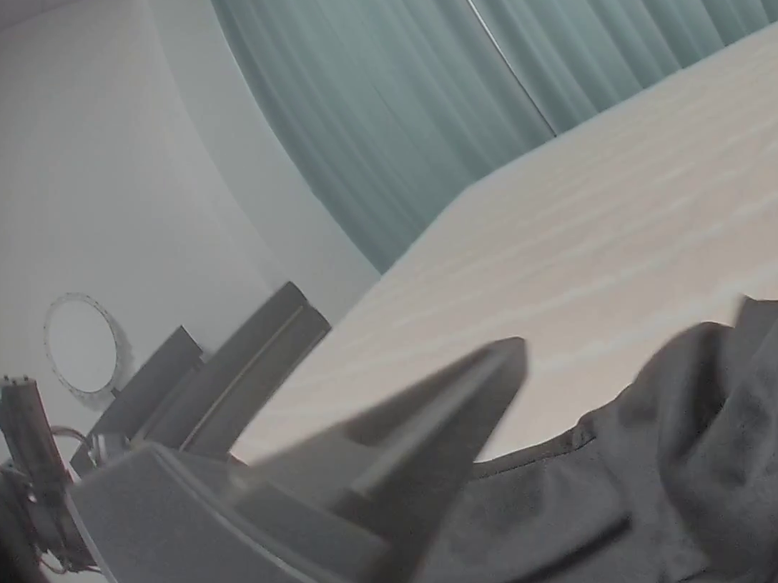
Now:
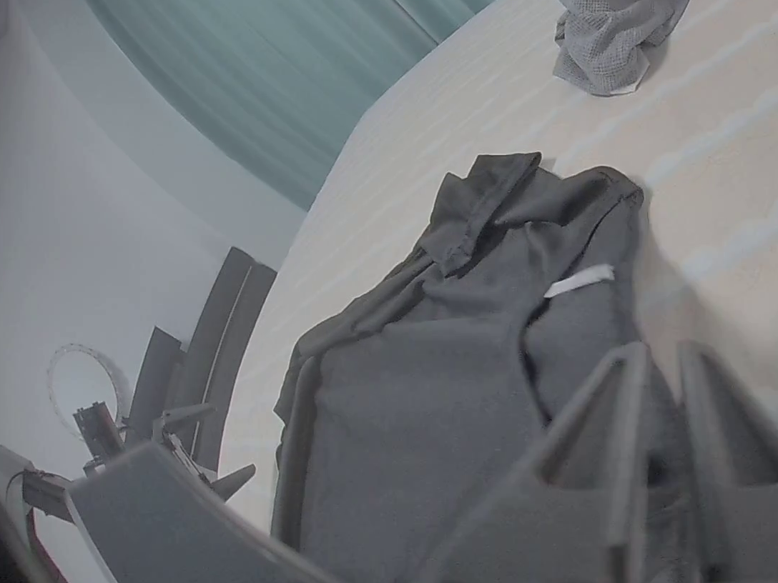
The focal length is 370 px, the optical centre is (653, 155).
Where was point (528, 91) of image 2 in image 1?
[764, 194]
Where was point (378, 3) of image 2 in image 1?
[502, 84]
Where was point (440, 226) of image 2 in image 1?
[681, 404]
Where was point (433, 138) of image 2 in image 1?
[584, 236]
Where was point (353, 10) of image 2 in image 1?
[476, 85]
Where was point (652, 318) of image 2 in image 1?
out of view
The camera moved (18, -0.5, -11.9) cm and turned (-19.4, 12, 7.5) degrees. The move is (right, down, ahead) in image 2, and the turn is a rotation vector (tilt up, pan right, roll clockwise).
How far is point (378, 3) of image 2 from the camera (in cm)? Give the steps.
Same point in image 1: (502, 84)
Lens distortion: too large to triangulate
Depth by eye ≈ 127.8 cm
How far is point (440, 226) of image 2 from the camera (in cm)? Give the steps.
Same point in image 1: (681, 404)
Lens distortion: too large to triangulate
Depth by eye ≈ 30.0 cm
